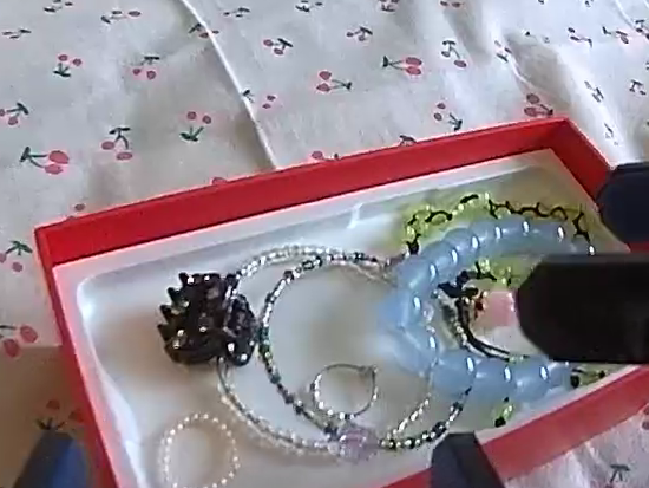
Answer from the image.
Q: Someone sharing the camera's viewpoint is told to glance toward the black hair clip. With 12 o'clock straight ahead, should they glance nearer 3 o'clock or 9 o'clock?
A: 9 o'clock
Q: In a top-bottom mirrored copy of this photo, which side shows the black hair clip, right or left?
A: left
